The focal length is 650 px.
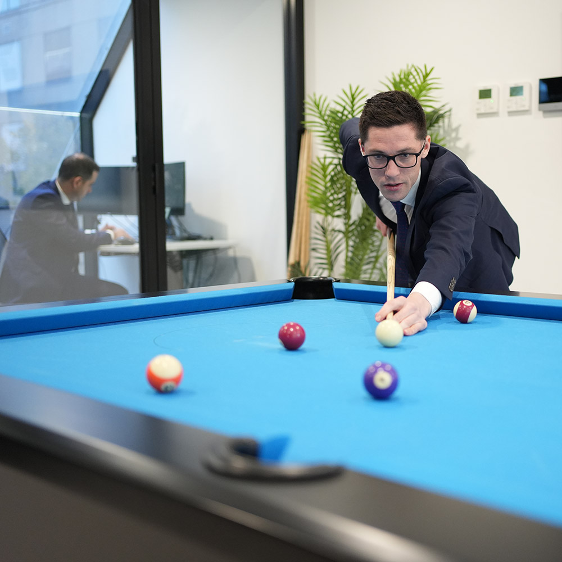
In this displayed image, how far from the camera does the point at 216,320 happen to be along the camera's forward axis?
189cm

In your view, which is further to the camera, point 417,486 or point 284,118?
point 284,118

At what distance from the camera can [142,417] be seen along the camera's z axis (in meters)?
0.83

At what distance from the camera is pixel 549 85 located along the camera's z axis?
3.99 metres

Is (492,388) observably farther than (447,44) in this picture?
No

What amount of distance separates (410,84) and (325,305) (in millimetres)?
2577

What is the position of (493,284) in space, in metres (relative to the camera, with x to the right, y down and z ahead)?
(0.87, 0.01, 2.64)

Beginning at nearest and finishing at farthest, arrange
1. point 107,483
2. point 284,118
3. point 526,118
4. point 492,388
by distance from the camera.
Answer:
point 107,483 → point 492,388 → point 526,118 → point 284,118

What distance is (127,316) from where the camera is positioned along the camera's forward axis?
6.18ft

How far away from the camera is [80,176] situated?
156 inches

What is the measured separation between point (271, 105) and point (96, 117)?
1.67m

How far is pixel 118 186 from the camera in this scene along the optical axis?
4191 mm

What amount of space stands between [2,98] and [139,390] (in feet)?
9.83

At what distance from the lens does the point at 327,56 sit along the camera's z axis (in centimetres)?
513

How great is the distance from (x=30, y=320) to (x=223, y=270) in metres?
3.29

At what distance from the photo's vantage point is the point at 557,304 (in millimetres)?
1864

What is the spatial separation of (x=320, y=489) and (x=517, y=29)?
423cm

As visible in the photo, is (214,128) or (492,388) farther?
(214,128)

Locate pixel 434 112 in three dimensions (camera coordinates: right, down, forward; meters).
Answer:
(1.04, -1.14, 4.37)

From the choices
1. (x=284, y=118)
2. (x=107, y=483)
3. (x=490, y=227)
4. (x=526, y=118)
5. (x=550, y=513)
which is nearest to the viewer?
(x=550, y=513)

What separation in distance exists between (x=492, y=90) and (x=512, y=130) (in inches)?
11.8

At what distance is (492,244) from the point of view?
2.71 metres

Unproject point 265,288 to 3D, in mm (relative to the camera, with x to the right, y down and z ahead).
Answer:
(-53, 24, 2234)
